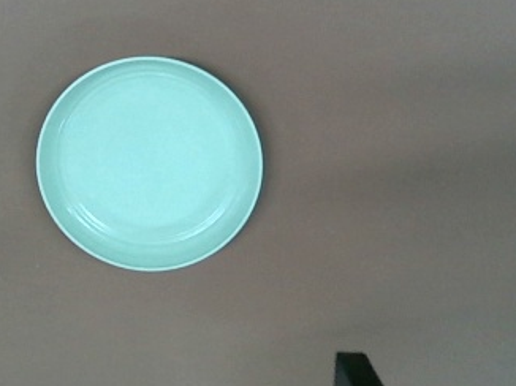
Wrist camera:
Looking at the green plate seen at (151, 147), how wide is it? Answer in a sentence.
Answer:
I'd put it at 7.8 inches.
what depth is the green plate seen at (151, 147) at
Answer in a sentence.
Answer:
The green plate seen at (151, 147) sits about 21.9 inches away.
